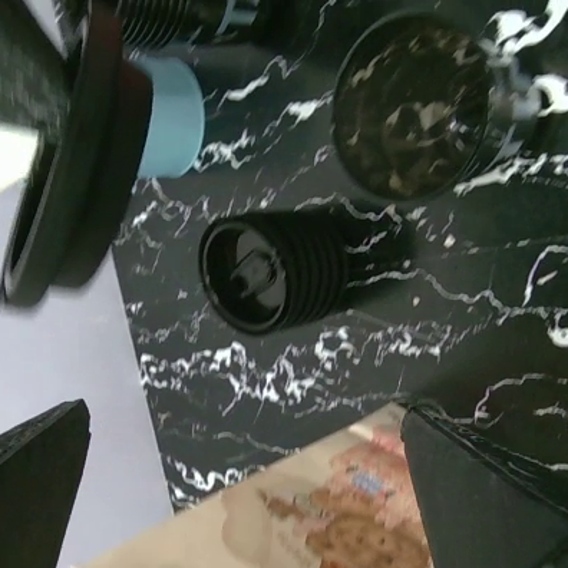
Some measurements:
The real width of the black ribbed coffee cup at pixel (273, 267) is roughly 11.0 centimetres.
In this image, the depth of the black ribbed coffee cup at pixel (273, 267) is roughly 40.1 centimetres.
